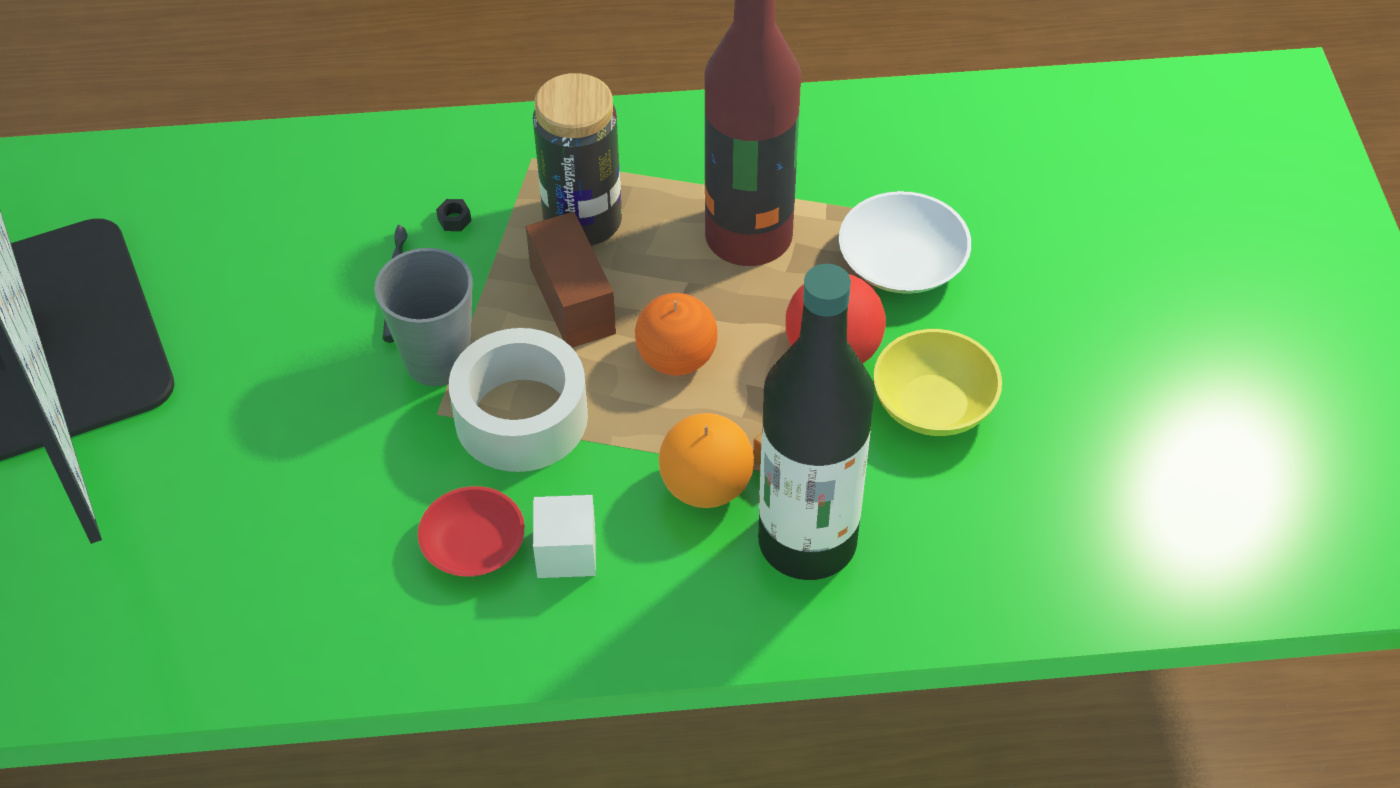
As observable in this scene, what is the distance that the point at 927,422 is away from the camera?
1514 millimetres

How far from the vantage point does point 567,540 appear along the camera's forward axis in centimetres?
140.1

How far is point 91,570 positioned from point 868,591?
23.09 inches

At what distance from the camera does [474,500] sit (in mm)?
1462

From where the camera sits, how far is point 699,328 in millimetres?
1508

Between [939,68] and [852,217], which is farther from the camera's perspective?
[939,68]

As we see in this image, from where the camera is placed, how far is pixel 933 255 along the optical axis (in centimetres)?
161.9

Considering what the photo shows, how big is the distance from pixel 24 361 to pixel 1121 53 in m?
2.019

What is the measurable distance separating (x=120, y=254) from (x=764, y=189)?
552mm

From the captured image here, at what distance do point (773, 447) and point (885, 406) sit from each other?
195mm

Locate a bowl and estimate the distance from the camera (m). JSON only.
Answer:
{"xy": [471, 531], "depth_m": 1.453}

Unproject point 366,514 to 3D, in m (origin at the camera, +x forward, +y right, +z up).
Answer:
(1.468, -0.257, -0.093)

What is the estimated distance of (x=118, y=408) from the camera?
1518mm

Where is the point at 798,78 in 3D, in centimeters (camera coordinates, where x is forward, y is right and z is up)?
(148.5, 7.7, 24.6)

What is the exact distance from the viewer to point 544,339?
1.509 metres

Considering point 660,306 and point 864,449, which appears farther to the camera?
point 660,306

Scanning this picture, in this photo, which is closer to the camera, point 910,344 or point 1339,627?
point 1339,627

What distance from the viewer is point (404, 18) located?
2.896 metres
